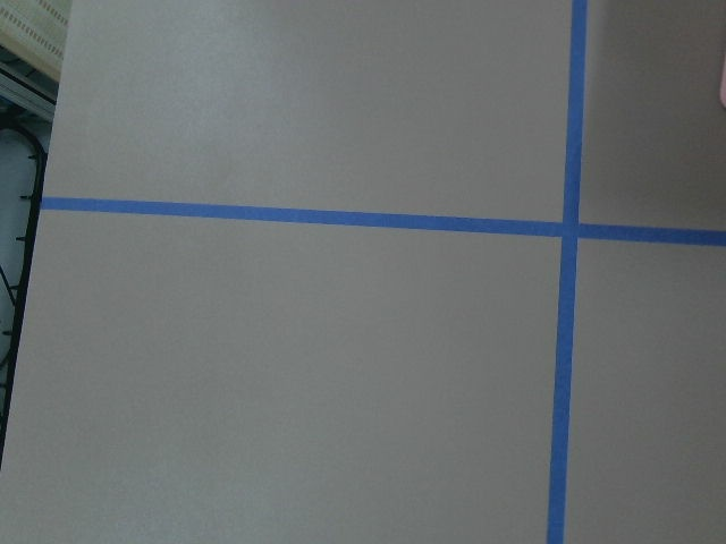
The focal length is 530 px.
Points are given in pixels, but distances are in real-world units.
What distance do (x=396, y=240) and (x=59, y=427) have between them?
0.917ft

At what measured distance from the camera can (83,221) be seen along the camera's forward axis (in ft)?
1.312

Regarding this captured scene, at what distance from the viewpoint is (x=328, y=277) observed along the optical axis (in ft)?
1.203

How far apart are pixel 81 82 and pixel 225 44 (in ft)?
0.397

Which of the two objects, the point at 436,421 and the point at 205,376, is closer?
the point at 436,421

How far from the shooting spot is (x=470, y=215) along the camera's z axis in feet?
1.171

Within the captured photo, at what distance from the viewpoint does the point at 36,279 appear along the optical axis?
400 millimetres

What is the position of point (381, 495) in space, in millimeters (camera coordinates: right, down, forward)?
(12, 144, 344)

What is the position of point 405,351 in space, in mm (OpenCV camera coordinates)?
(28, 51, 352)

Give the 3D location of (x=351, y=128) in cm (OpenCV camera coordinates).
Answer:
(-0.9, -10.5, 37.7)

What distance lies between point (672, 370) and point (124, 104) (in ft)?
1.408

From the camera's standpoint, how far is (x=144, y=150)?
1.311ft

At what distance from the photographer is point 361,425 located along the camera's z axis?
0.351 metres

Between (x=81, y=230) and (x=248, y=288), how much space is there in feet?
0.465

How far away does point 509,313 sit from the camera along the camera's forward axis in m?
0.345

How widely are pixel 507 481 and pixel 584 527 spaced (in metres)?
0.052

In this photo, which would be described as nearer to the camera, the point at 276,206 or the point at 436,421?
the point at 436,421

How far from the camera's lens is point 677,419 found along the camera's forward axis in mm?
322

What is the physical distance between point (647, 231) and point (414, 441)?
202 millimetres

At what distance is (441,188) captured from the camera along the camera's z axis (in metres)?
0.362
